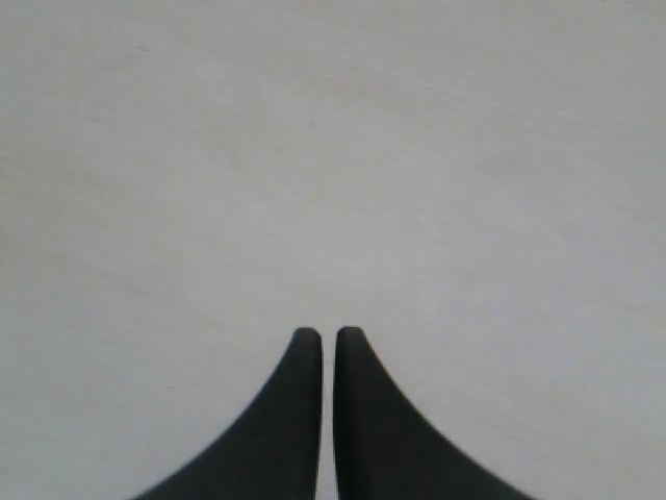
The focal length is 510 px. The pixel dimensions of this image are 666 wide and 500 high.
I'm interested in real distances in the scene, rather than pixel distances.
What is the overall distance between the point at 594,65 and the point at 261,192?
161 millimetres

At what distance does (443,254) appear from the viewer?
24.6cm

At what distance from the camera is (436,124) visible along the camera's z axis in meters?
0.238

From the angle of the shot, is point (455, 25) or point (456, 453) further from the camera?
point (455, 25)

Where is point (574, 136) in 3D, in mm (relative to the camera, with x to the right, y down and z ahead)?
(109, -41, 231)

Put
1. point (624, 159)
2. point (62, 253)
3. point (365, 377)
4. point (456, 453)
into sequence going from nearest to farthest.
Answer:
1. point (456, 453)
2. point (365, 377)
3. point (624, 159)
4. point (62, 253)

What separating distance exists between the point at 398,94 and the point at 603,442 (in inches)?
7.69

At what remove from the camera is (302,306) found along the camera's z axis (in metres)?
0.258

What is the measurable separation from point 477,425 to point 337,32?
0.661 ft

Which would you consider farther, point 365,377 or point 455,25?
point 455,25

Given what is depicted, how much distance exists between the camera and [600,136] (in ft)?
0.755

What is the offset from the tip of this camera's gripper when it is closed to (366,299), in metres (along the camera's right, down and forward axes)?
(0.018, 0.003, 0.134)

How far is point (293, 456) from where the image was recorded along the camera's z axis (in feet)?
0.223

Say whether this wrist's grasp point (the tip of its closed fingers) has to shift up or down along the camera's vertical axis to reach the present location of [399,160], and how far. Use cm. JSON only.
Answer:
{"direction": "up", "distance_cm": 6.4}

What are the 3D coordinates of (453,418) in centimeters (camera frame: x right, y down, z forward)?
(6.1, 9.5, 25.8)

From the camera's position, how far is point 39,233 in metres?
0.268

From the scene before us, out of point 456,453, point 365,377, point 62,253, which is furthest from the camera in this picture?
point 62,253

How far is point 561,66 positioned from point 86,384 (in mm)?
283

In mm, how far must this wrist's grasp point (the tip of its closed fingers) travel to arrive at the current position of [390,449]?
50

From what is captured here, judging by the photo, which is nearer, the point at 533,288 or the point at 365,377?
the point at 365,377

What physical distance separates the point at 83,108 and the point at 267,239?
0.367 feet

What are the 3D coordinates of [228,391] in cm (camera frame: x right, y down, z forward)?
(-5.4, 8.5, 26.9)

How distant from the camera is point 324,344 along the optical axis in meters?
0.106

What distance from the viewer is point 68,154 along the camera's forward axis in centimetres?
26.0

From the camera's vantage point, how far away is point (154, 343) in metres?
0.269

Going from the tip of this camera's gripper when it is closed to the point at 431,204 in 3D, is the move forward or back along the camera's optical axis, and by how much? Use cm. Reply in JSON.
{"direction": "forward", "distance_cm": 12.3}

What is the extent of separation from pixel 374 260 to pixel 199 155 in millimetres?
100
